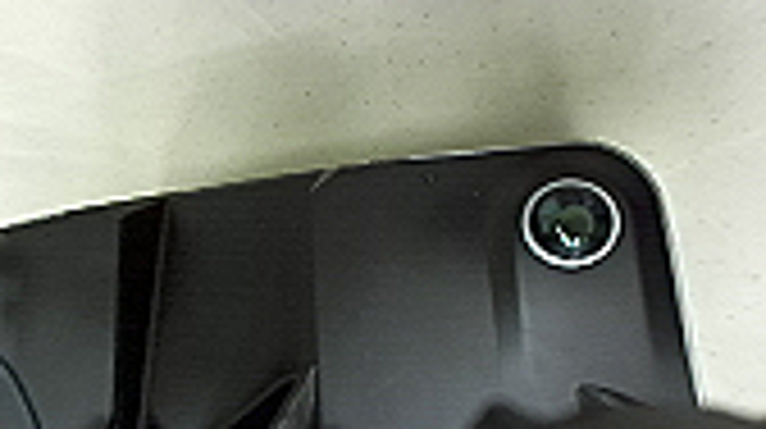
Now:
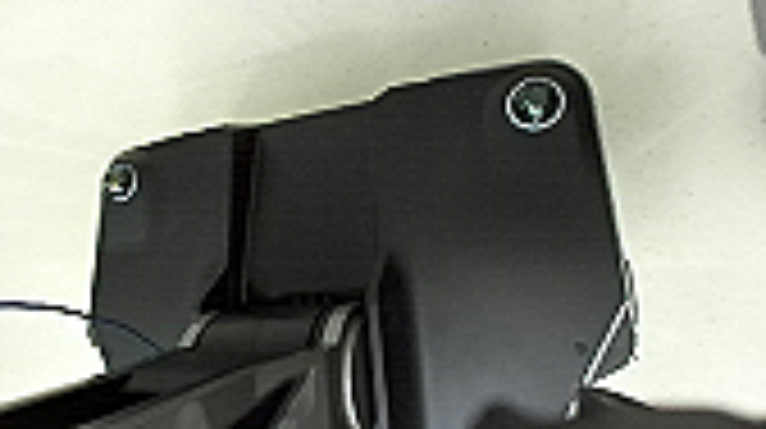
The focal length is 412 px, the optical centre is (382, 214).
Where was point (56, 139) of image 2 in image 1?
out of view
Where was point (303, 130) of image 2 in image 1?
[228, 201]
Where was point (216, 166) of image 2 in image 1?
[98, 264]
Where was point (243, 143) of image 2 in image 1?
[140, 226]
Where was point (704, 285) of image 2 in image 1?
out of view
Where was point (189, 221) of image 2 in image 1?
[60, 343]
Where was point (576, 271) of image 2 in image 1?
out of view
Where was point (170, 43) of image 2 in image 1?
[86, 46]
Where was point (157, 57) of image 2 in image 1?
[70, 63]
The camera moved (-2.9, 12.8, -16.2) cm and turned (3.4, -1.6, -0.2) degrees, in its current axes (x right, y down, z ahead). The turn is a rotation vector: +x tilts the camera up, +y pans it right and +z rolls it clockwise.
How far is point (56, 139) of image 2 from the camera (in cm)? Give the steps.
In image 1: out of view, so can't triangulate
Depth ≈ 100.7 cm
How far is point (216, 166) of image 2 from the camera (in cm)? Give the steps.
In image 1: (98, 264)
Lens distortion: small
With the camera's turn undone = (98, 264) rotated by (-3.4, 1.6, 0.2) degrees = (112, 287)
Shift in y = 287 - 166 = 121 px
Pixels from centre = 287 - 214 = 73 px
Depth = (focal length * move down - pixels from centre * move ahead) / shift = (412 * 12.8 - 73 * (-16.2)) / 121 = (5273.6 - (-1182.6)) / 121 = 6456.2 / 121 = 53.4 cm
